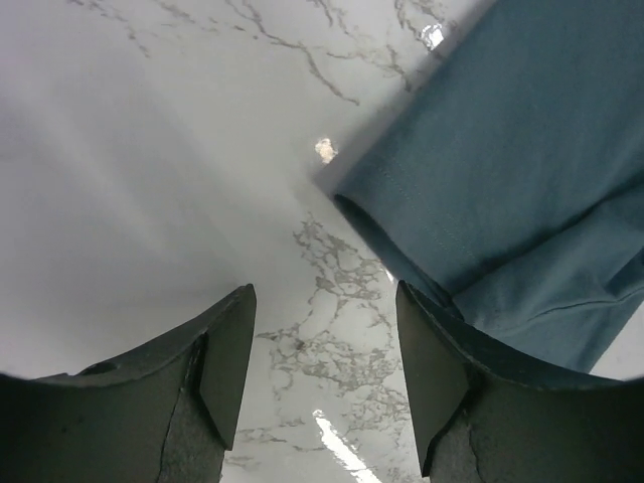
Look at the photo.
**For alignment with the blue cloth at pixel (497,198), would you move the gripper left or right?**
It's right for the blue cloth at pixel (497,198).

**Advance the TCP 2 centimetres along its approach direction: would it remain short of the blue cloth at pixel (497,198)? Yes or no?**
yes

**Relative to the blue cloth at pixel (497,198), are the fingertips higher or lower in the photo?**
The fingertips are lower in the photo.

